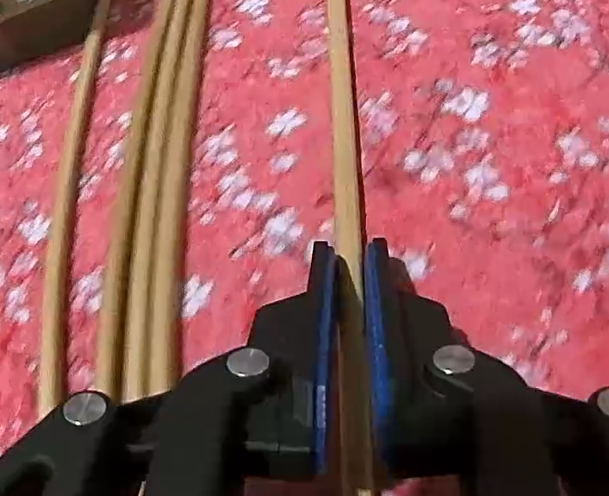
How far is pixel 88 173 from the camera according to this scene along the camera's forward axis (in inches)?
6.68

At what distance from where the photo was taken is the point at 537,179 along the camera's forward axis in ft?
0.43

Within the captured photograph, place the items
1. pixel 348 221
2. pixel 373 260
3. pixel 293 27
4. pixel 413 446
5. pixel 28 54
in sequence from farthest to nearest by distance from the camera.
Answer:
pixel 28 54 > pixel 293 27 > pixel 348 221 > pixel 373 260 > pixel 413 446

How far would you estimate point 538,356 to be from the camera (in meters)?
0.11

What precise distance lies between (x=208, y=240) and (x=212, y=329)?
0.086 feet

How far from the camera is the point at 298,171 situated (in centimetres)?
15.1

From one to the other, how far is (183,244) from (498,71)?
0.11 m

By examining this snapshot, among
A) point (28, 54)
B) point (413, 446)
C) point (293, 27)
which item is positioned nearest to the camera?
point (413, 446)

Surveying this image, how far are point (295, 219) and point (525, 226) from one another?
6.1cm

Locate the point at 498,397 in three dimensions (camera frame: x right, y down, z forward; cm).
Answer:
(2.8, 2.4, 7.5)

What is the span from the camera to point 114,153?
172 mm

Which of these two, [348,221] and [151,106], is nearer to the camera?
[348,221]

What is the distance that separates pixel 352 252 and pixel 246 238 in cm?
3.1

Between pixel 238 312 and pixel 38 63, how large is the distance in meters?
0.16

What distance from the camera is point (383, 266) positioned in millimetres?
111

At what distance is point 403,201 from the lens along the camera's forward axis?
13.9 cm

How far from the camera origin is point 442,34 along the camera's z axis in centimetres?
16.2

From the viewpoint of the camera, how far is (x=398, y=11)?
172mm

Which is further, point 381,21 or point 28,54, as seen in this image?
point 28,54

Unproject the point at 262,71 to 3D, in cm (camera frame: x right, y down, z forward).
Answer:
(-1.5, -5.9, 17.3)

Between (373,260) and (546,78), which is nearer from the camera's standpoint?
(373,260)

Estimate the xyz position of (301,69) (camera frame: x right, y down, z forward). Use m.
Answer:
(-0.002, -0.059, 0.170)

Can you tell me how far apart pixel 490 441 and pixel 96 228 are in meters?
0.13
